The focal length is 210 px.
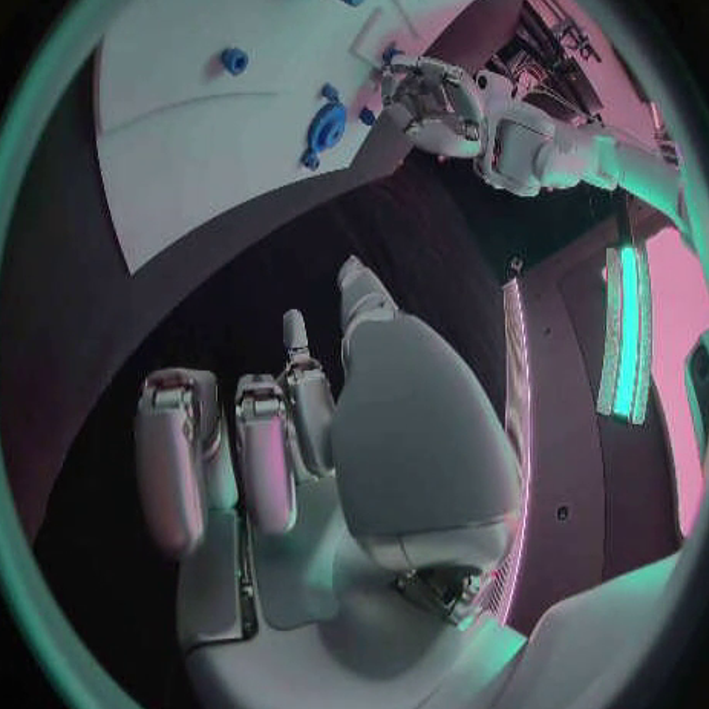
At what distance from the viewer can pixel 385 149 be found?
43.7 centimetres

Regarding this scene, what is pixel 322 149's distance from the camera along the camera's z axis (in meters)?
0.218

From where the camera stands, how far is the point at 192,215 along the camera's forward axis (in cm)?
14.3

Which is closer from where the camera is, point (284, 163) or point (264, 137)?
point (264, 137)

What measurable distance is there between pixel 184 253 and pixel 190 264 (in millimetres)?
23

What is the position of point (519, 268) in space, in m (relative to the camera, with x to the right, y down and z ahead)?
(2.201, -0.909, 2.143)

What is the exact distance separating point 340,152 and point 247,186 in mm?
188

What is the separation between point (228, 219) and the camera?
0.694ft

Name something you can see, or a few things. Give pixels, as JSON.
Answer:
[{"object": "board", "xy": [189, 141]}]

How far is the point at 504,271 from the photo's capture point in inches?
88.56

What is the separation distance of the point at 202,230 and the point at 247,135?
102 millimetres

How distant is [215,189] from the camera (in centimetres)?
14.7

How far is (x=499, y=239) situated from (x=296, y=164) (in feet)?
9.242

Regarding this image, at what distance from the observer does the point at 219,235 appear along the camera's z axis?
21.5cm

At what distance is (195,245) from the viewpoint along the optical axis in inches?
7.31

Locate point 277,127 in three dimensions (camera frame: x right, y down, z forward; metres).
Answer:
(-0.076, -0.184, 0.152)
